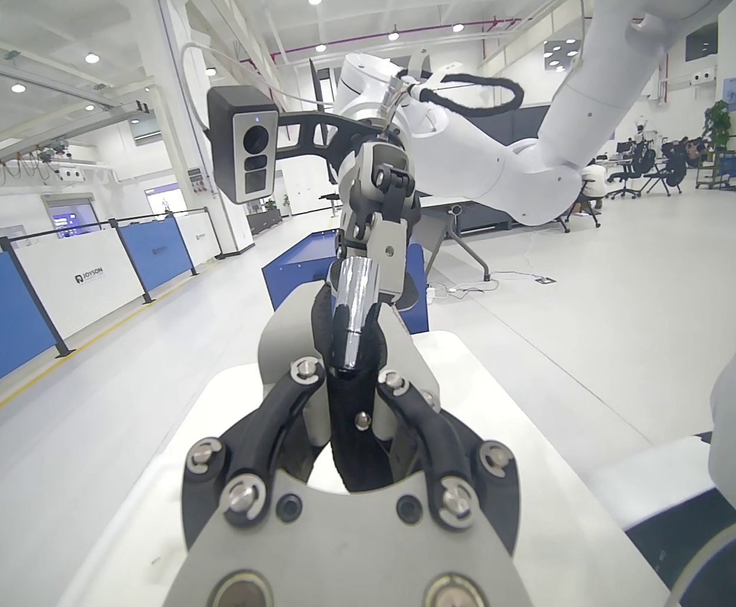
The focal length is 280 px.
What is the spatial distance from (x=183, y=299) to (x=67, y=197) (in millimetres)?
3231

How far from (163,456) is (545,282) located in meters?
2.74

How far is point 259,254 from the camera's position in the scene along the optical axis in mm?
5732

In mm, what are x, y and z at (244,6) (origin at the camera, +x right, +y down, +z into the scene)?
(-2030, -4922, 4290)

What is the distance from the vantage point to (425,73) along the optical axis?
0.20m

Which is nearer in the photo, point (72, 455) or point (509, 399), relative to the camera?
point (509, 399)

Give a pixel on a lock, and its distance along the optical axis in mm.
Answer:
[352,311], 114 mm

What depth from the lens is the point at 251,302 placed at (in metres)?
3.06

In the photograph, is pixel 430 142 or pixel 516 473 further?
pixel 430 142

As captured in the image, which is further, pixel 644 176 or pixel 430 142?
pixel 644 176

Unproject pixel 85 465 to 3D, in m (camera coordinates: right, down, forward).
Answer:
(-1.373, 0.789, 1.181)

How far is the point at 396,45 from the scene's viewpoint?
19.149 feet

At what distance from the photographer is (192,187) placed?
494.7 cm

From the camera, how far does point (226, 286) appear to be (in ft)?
12.69

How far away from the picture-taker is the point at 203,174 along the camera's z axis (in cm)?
486.4

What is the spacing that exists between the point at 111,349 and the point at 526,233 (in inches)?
202.33

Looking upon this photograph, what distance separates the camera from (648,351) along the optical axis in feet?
4.71

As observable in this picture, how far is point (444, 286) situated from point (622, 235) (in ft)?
7.97
